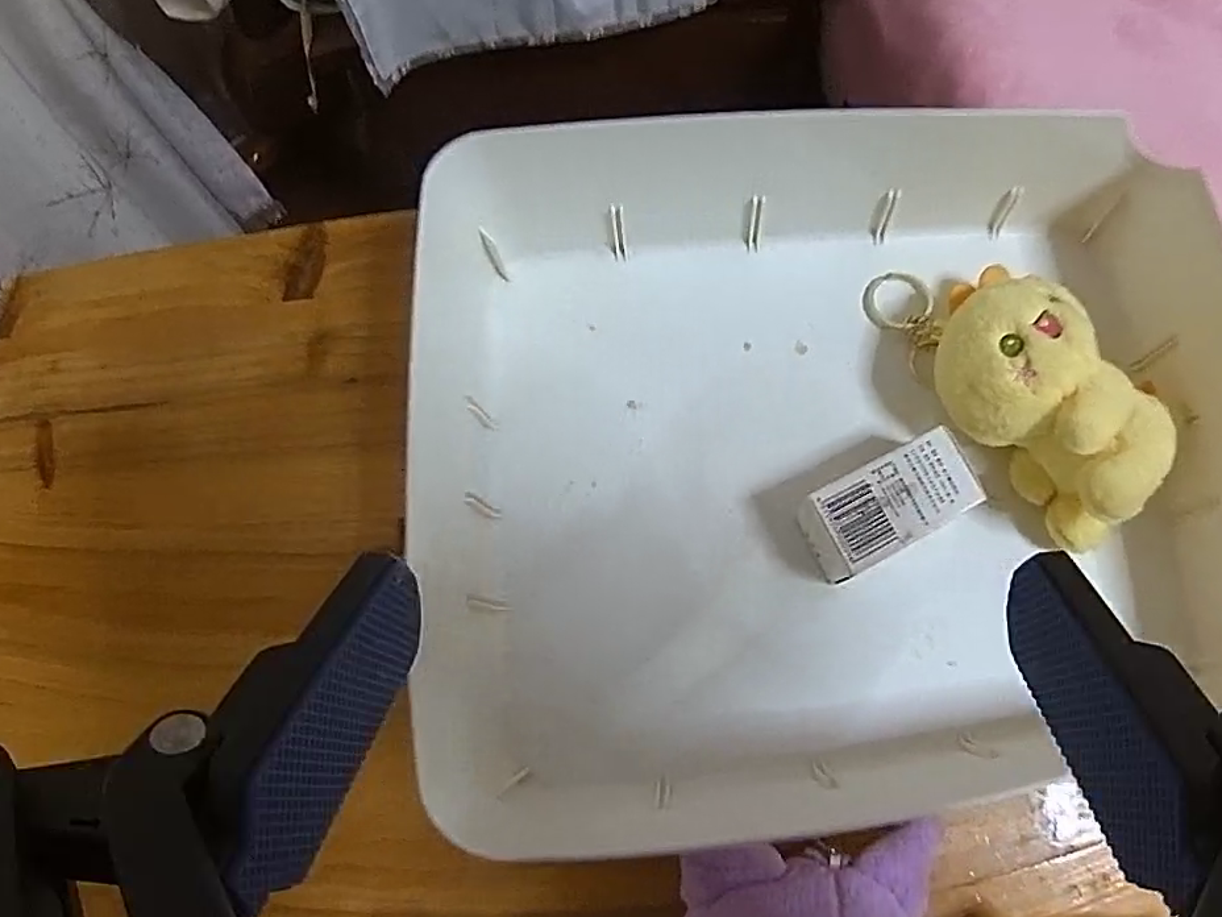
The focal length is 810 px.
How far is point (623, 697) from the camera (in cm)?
28.3
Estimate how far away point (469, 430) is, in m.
0.292
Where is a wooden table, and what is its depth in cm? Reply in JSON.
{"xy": [150, 410], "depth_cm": 32.0}
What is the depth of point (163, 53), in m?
0.751
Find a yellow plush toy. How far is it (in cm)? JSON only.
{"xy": [1052, 403], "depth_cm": 28.1}
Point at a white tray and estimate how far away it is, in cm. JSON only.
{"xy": [572, 173], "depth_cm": 30.2}
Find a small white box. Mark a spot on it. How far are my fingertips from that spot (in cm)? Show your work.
Where the fingertips would meet: pixel (703, 553), depth ≈ 13.1 cm
Small white box: pixel (894, 505), depth ≈ 28.2 cm
Forward = object depth - fingertip depth = 28.2 - 13.1 = 15.1 cm
Right of the fingertips ≈ 6.9 cm
Down from the fingertips ≈ 2.4 cm
Distance = √(forward² + right² + down²) = √(15.1² + 6.9² + 2.4²) = 16.8 cm
